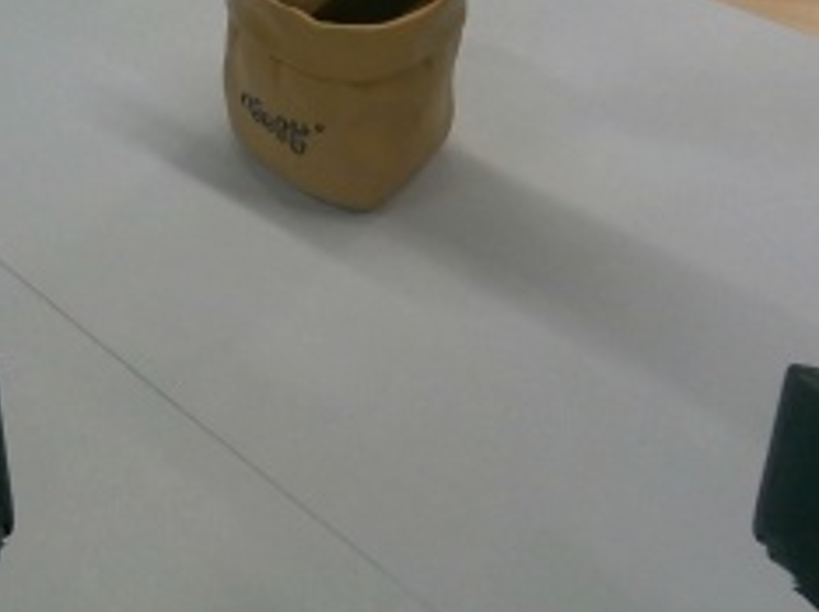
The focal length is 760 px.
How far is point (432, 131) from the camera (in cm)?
26.7
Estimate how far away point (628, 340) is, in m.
0.246
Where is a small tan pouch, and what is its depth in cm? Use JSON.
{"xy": [341, 103], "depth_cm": 23.7}
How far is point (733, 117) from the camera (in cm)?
29.9
